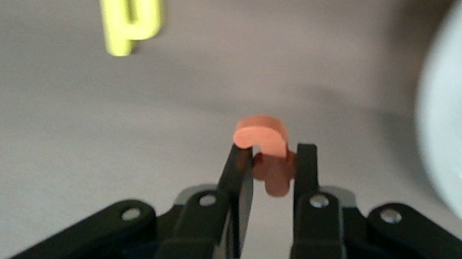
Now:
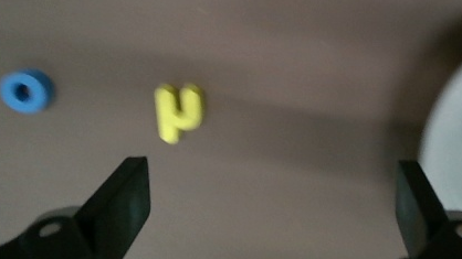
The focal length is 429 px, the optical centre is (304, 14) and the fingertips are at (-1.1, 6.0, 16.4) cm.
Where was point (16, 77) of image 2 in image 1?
out of view
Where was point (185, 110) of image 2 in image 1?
[140, 16]
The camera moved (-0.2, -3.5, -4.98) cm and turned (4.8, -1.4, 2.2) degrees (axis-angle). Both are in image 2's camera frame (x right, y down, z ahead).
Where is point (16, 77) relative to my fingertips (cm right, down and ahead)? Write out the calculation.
Match in image 1: out of view, so can't triangulate
Estimated depth ≈ 23.8 cm
Right of the camera ≈ -16.2 cm
Down from the camera ≈ 3.5 cm
From the fingertips = (right, down, depth) - fingertips = (-16.2, 3.5, 23.8) - (-1.1, 6.0, 16.4) = (-15.1, -2.5, 7.4) cm
Would the fingertips close on that exact spot? no
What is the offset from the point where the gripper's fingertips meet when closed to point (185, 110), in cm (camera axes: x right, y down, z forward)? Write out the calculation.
Match in image 1: (140, 16)
Lens distortion: small
With the camera's turn undone = (140, 16) rotated by (-4.8, 1.4, -2.2) degrees = (152, 58)
Disparity in y = 58 - 110 = -52 px
Pixels from centre = 58 - 14 = 44 px
Depth = (focal length · move down - pixels from centre · move ahead) / disparity = (429 · (-3.5) - 44 · (-4.98)) / (-52) = (-1501.5 - (-219.12)) / (-52) = -1282.38 / (-52) = 24.7 cm
Right of the camera = (x - centre x) · depth / focal length = (185 - 304) · 24.7 / 429 = -6.9 cm
Down from the camera = (y - centre y) · depth / focal length = (110 - 14) · 24.7 / 429 = 5.5 cm
From the fingertips = (right, down, depth) - fingertips = (-6.9, 5.5, 24.7) - (-1.1, 6.0, 16.4) = (-5.8, -0.5, 8.3) cm
Would the fingertips close on that exact spot? no
